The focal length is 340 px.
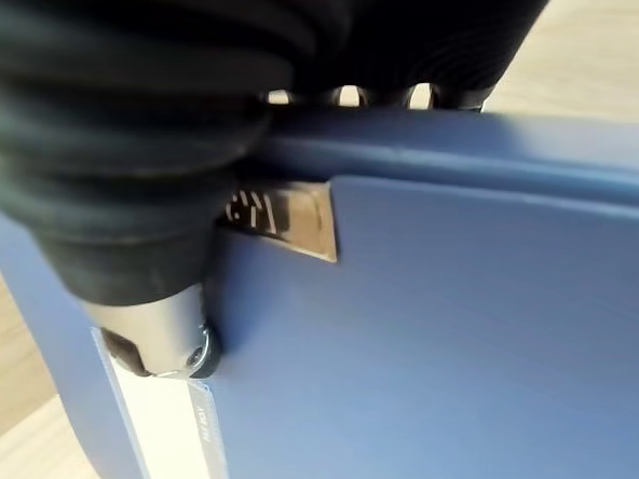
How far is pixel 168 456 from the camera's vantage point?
137mm

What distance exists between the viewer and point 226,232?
7.9 centimetres

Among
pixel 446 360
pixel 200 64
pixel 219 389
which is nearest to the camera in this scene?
pixel 200 64

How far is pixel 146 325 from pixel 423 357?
61 mm

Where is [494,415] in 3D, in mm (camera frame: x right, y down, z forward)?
(37, 37, 72)

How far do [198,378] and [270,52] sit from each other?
9.2cm

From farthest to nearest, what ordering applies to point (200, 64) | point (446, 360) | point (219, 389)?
point (219, 389) > point (446, 360) > point (200, 64)

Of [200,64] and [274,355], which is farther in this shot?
[274,355]

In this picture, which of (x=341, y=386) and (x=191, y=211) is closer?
(x=191, y=211)

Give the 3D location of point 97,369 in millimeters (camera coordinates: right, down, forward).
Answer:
(-93, 55, 136)

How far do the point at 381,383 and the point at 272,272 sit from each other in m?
0.037

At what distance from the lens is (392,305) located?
70 mm

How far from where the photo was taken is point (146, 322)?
2.85 inches

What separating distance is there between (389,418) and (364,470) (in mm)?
25

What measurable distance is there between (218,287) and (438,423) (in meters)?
0.064

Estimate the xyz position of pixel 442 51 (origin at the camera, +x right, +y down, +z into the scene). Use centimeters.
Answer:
(2.6, -4.0, 7.6)

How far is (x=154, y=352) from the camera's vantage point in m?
0.080

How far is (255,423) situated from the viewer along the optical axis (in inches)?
4.16

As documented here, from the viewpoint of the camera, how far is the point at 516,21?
70mm

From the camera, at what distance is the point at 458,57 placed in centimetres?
7.9

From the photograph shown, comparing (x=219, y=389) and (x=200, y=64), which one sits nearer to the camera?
(x=200, y=64)

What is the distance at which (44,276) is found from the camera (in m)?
0.122

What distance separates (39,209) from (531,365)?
91 mm
